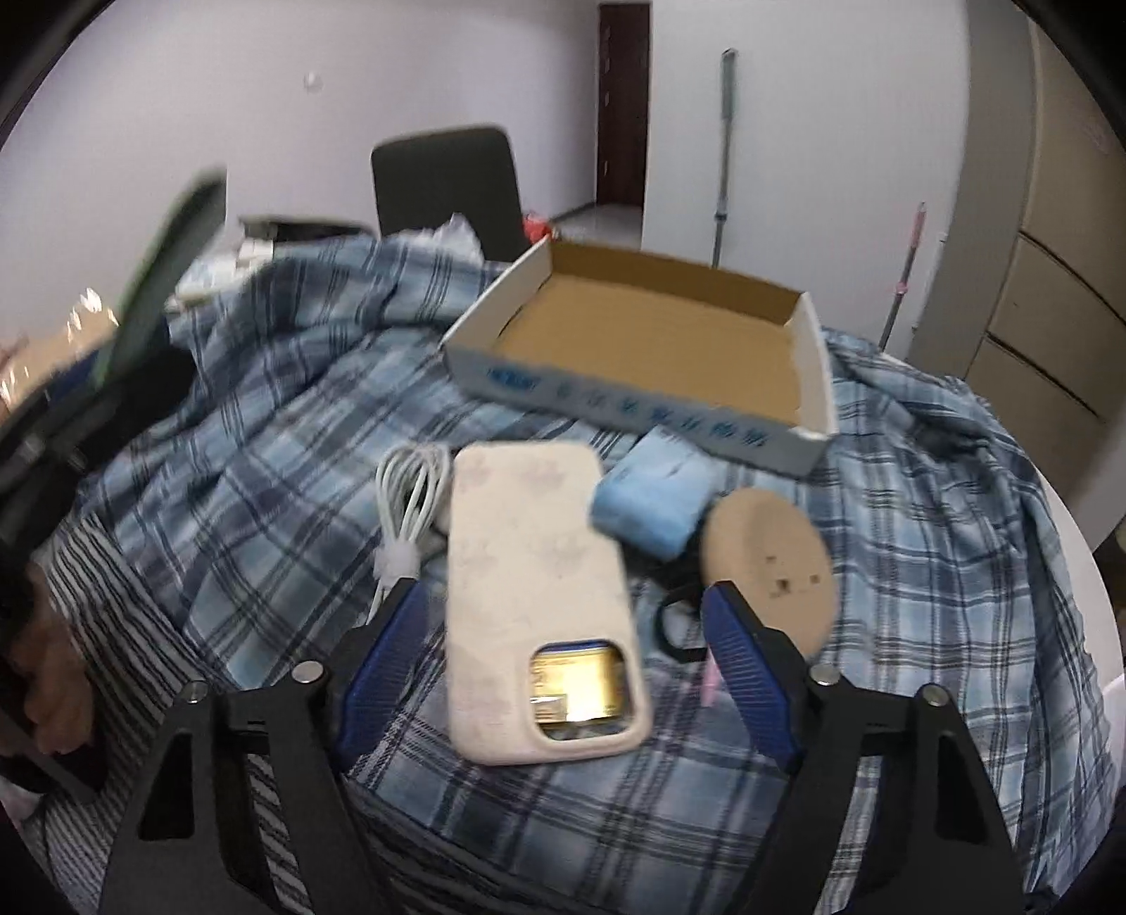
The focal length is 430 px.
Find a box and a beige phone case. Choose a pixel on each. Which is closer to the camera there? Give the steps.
Box: pixel (611, 338), depth ≈ 32.2 cm
Beige phone case: pixel (537, 579), depth ≈ 16.7 cm
Depths: 16.7 < 32.2
Closer to the camera: beige phone case
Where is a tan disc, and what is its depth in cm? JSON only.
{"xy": [760, 545], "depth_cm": 15.7}
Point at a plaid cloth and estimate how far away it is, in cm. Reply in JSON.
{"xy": [217, 554], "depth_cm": 17.5}
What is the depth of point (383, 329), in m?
0.330
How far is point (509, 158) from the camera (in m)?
0.862
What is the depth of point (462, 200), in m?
0.893
